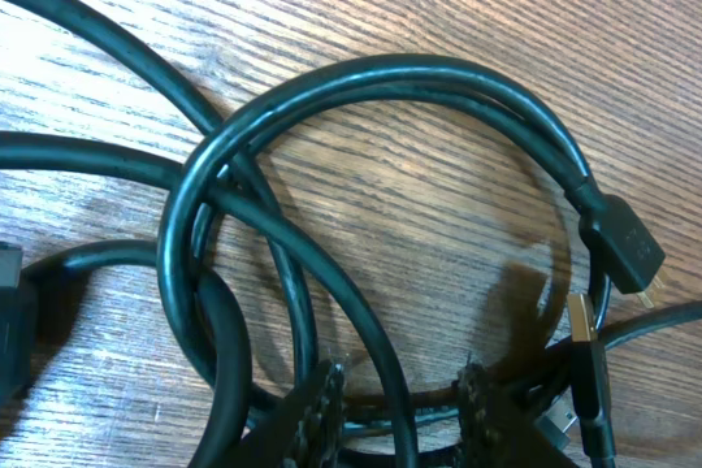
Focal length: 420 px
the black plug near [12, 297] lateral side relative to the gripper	left
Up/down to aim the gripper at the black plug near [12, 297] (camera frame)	up
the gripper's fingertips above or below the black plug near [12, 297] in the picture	below
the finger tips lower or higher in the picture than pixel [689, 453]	higher
